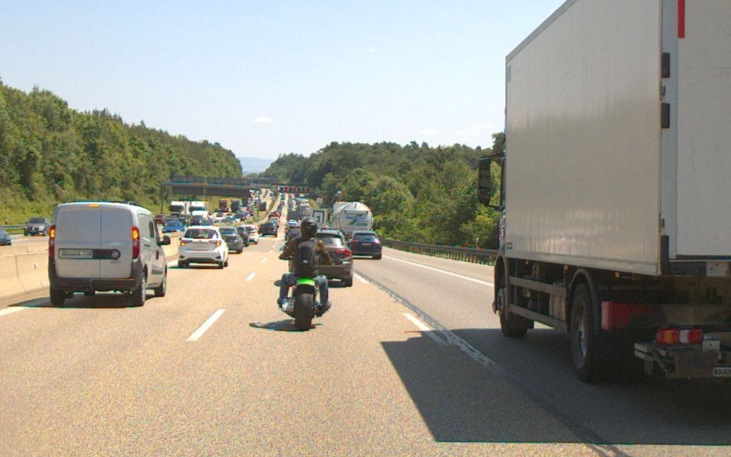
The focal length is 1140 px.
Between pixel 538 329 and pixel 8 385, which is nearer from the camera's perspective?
pixel 8 385

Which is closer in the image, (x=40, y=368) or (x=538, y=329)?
(x=40, y=368)

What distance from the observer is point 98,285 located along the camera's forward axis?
20.4 metres

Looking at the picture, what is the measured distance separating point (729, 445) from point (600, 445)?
96cm

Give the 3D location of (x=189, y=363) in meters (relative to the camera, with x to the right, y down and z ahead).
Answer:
(-1.99, 1.45, 12.88)

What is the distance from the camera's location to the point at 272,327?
17.9 m

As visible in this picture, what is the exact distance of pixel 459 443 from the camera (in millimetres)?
8407

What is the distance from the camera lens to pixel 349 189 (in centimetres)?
7881

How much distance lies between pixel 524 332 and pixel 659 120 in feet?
23.4

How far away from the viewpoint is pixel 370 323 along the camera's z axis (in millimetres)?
18999

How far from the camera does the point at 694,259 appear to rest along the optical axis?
853 cm

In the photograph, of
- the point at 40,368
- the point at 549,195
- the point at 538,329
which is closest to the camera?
the point at 40,368

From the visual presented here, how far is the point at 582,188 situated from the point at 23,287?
15.4m

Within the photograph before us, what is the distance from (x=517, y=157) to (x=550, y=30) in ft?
8.57

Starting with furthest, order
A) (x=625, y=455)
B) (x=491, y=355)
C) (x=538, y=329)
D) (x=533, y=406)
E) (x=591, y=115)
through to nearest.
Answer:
1. (x=538, y=329)
2. (x=491, y=355)
3. (x=591, y=115)
4. (x=533, y=406)
5. (x=625, y=455)

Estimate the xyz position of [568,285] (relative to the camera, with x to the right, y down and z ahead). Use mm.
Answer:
(2356, 634, 13352)

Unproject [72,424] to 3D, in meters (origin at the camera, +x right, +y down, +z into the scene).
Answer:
(-2.28, 1.45, 8.86)

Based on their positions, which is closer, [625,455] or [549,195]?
[625,455]

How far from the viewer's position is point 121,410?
9507 mm

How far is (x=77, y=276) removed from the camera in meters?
20.5

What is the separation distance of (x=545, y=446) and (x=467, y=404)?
2.10 metres

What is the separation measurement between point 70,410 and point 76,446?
1.65 m

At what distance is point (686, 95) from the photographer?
28.0 ft
